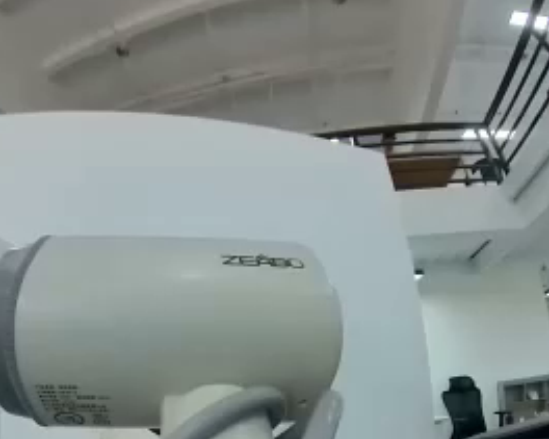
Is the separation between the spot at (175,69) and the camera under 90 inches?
Nope.
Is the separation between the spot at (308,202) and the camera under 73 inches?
Yep.
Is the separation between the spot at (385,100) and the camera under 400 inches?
Yep.
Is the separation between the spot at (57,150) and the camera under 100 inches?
Yep.
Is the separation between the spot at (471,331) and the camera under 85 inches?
Nope.
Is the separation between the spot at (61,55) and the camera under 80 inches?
Nope.
